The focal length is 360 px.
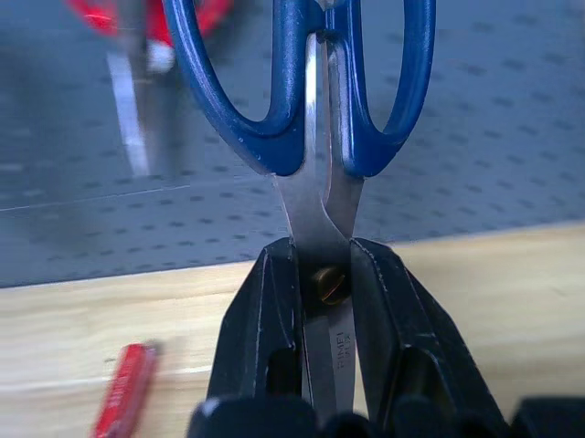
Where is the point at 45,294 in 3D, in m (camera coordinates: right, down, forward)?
(-0.241, 0.072, 0.349)

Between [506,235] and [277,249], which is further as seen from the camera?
[506,235]

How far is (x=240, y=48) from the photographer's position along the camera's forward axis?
0.664 feet

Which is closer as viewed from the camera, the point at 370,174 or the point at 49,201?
the point at 370,174

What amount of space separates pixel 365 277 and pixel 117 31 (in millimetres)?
178

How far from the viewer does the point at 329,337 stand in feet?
0.327

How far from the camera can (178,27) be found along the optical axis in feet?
0.249

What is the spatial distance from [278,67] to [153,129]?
0.565 feet

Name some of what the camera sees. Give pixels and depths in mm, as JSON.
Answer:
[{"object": "red-handled screwdriver", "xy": [123, 391], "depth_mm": 253}, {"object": "scissors", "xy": [302, 92], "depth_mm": 91}]

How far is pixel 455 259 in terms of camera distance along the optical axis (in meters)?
0.309

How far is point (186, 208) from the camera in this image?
0.292 metres

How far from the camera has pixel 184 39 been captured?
0.251 ft

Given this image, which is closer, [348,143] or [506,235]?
[348,143]

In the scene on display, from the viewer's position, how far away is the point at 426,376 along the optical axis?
63 mm

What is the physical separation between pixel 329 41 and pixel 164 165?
0.642ft

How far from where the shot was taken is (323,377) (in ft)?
0.326

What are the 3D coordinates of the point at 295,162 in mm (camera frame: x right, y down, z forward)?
(1, -15, 90)

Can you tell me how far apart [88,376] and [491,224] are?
35.1 centimetres
